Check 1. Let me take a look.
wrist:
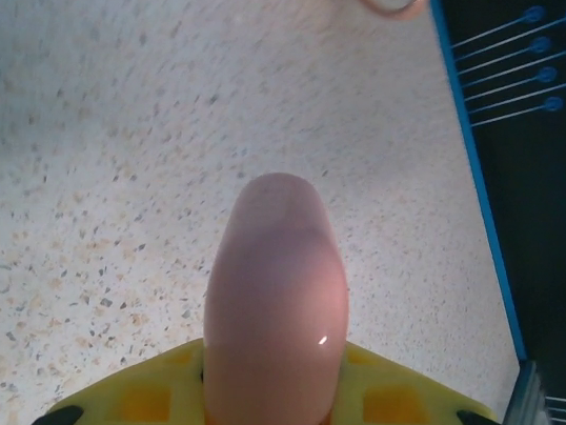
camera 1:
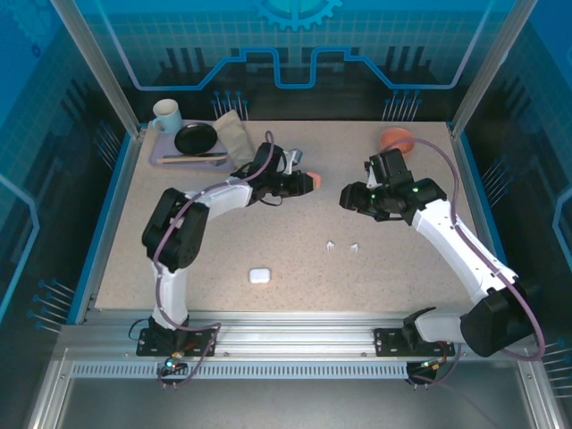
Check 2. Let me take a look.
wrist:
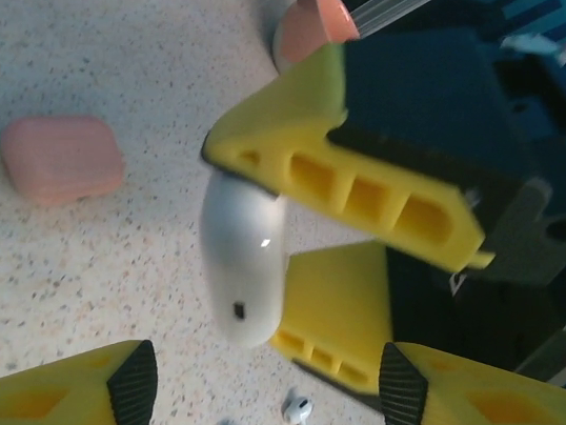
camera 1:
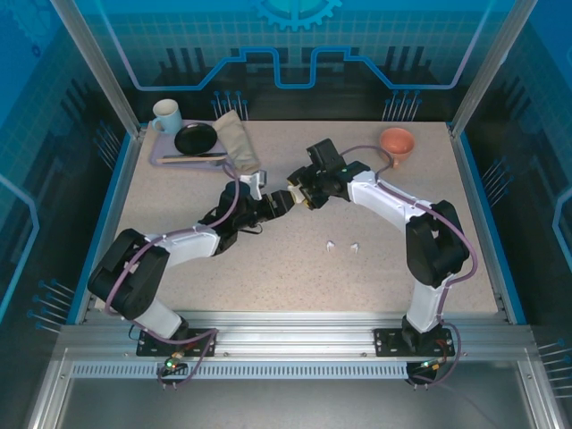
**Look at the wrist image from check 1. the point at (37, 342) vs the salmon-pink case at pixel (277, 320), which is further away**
The point at (37, 342) is the more distant one.

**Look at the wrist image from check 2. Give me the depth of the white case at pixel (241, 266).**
It's roughly 3.7 inches from the lens.

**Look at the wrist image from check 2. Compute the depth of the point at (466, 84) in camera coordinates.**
It's about 3.2 inches away.

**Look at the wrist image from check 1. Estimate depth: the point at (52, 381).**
Estimated at 5.7 inches.

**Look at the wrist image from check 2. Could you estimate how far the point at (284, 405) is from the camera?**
Its depth is about 12.1 inches.

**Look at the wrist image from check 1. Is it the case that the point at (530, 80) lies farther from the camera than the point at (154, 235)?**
yes

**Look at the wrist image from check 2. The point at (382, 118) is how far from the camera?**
Close to 3.0 inches.

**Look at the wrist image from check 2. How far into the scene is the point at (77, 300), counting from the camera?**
Its depth is about 7.9 inches.

